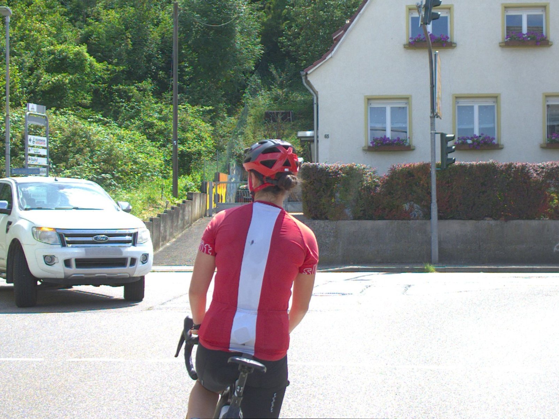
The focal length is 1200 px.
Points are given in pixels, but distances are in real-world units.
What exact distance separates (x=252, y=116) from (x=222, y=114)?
4434 mm

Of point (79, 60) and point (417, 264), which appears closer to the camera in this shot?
point (417, 264)

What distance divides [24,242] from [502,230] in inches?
606

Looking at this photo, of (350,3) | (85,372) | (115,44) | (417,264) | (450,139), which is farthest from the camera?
(350,3)

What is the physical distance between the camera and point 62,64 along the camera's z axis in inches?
1795

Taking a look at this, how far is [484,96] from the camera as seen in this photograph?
3484cm

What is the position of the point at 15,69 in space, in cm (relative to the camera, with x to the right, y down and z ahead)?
(-816, -430, 3708)

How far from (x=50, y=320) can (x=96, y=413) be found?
21.1 feet

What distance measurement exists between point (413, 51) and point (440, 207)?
695 centimetres

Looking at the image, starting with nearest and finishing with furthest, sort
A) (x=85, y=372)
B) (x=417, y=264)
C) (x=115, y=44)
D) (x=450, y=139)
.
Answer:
1. (x=85, y=372)
2. (x=417, y=264)
3. (x=450, y=139)
4. (x=115, y=44)

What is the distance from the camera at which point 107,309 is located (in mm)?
15820

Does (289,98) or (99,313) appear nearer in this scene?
(99,313)

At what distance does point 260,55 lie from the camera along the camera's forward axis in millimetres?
56096

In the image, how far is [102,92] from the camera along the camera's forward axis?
1848 inches

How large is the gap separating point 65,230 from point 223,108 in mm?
37920

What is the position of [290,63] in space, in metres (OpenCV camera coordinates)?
(0.63, -7.93, 65.31)

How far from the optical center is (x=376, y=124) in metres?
35.0

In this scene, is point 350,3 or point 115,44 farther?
point 350,3

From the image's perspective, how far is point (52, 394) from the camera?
9.04m

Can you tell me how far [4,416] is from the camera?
26.9ft

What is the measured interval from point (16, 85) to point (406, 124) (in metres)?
11.8

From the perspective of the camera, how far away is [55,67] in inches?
1724

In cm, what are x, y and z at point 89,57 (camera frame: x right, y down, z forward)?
(-711, -566, 4490)
